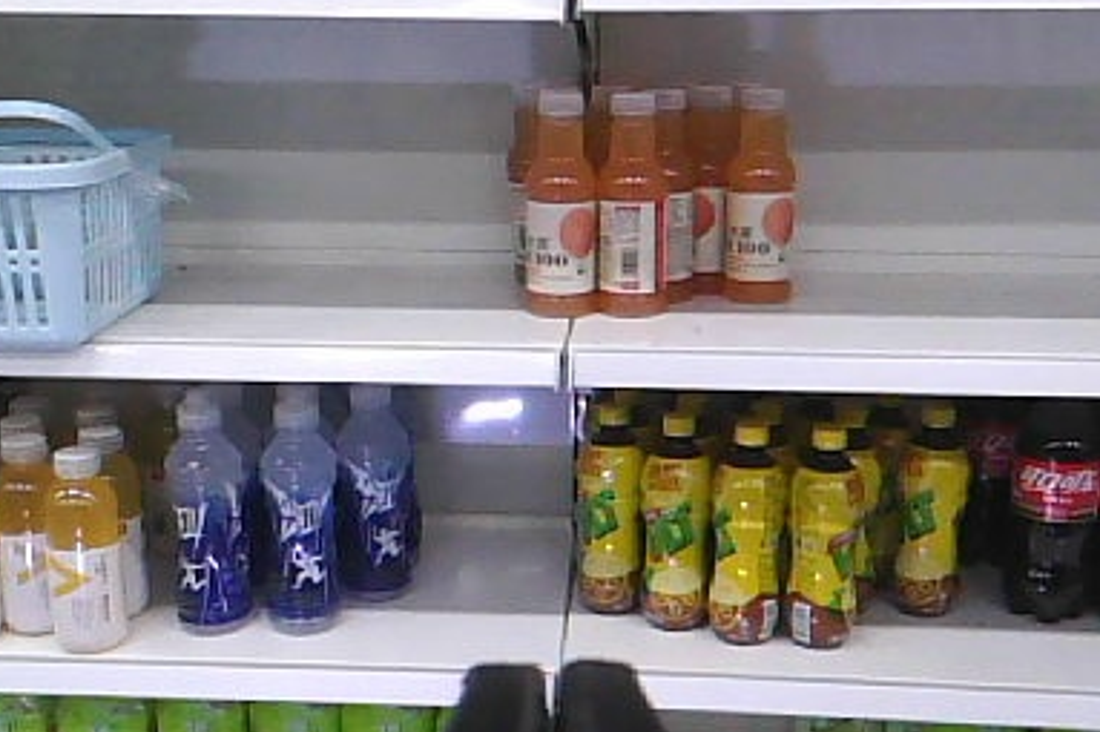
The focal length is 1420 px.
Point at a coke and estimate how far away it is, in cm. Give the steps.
Pixel: (1061, 443)
Endpoints: (1012, 506), (1095, 514)
Size in the image = √((1095 - 1012)² + (514 - 506)²) = 83 px
Real size ≈ 7.3 cm
Depth = focal length · real size / size in the image = 1420 · 7.3 / 83 = 124.9 cm
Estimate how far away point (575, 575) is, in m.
1.456
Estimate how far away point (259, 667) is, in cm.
127.6
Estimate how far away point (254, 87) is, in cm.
147.5
